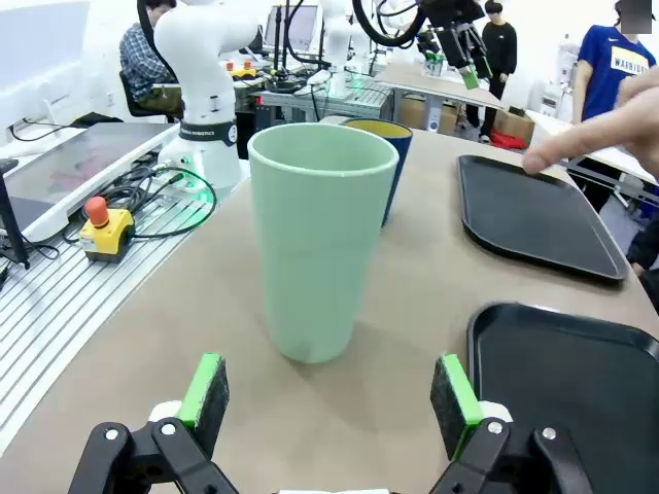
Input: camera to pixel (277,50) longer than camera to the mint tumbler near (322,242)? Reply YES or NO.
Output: YES
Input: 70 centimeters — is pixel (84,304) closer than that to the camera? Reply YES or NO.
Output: YES
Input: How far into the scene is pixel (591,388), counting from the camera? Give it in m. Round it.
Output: The depth is 0.26 meters.
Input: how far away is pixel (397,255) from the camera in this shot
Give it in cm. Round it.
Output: Close to 40 centimeters.
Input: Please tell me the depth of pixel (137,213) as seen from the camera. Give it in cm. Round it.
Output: 69 centimeters or so.
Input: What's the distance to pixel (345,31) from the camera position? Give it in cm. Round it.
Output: Somewhere near 154 centimeters.
